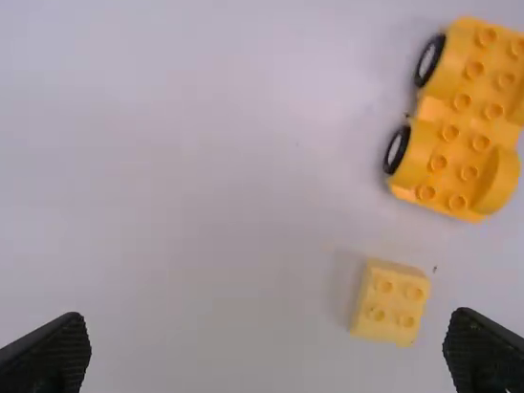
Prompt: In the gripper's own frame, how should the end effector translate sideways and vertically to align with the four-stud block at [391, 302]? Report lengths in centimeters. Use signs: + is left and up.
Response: (-6.7, -6.8)

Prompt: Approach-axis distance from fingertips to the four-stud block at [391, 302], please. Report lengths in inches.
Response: 3.4

